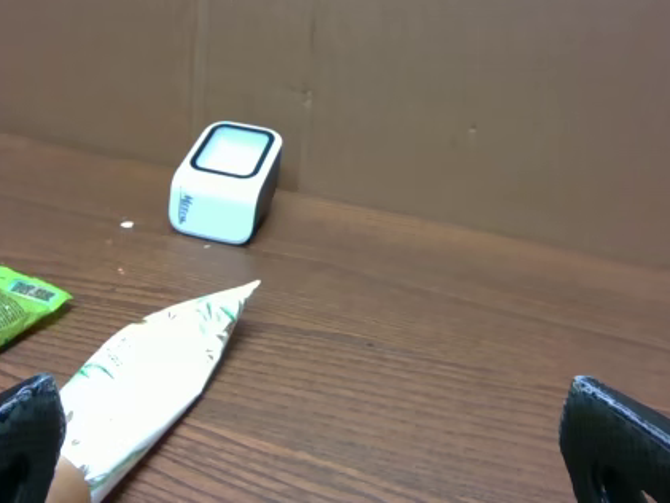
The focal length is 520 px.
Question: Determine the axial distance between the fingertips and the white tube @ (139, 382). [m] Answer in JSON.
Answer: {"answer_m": 0.156}

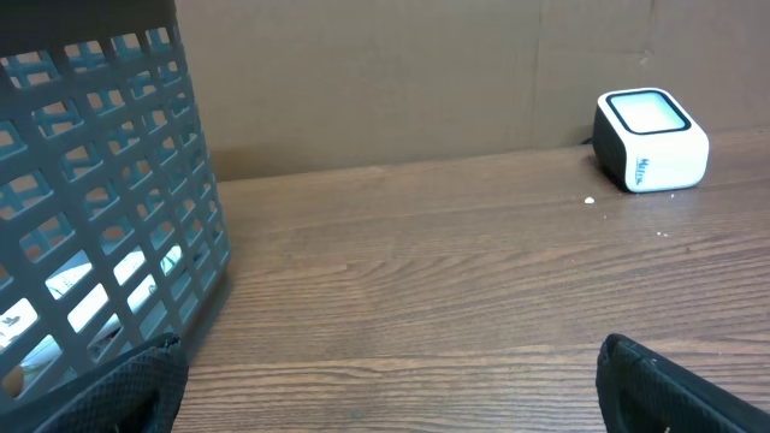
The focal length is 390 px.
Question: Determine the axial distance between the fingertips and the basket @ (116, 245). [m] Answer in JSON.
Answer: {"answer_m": 0.129}

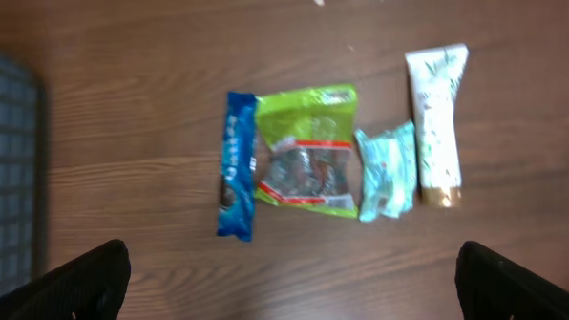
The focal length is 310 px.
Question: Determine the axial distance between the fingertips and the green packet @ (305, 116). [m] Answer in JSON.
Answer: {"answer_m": 0.317}

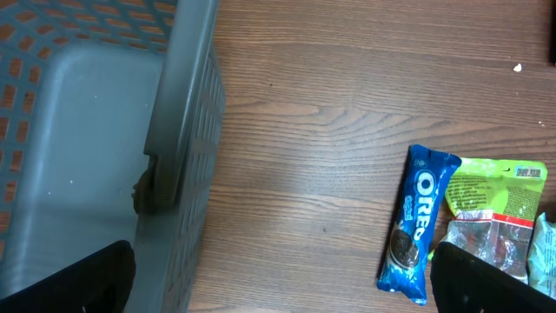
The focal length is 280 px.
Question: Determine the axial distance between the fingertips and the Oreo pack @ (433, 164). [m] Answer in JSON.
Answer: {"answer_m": 0.253}

